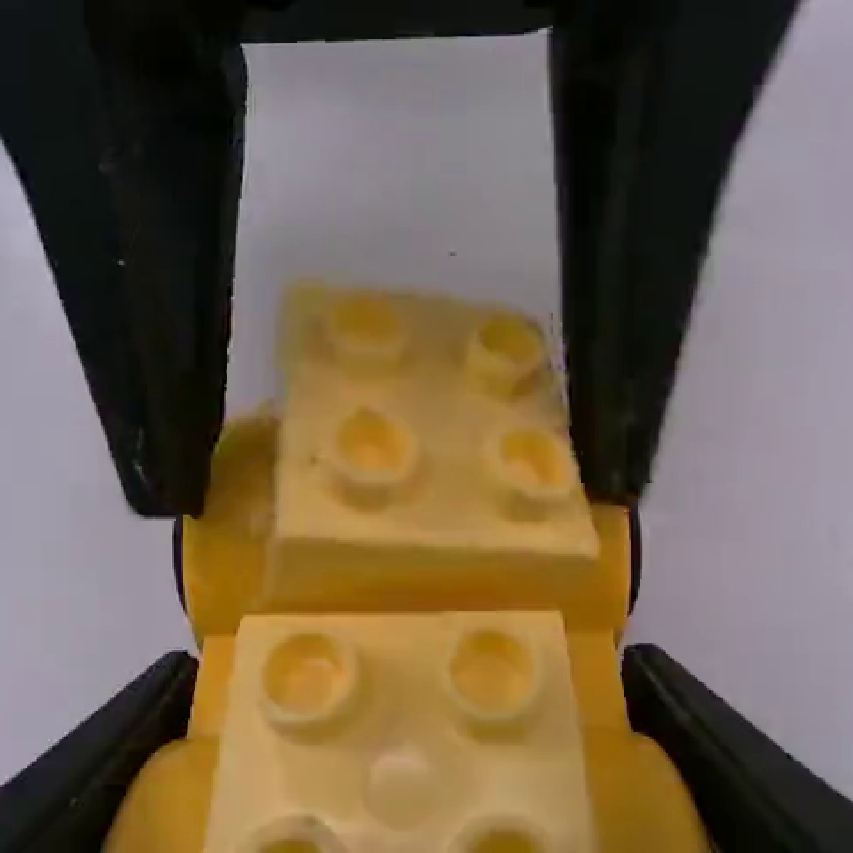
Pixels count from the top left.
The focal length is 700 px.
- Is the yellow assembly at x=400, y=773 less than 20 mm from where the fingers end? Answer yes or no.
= No.
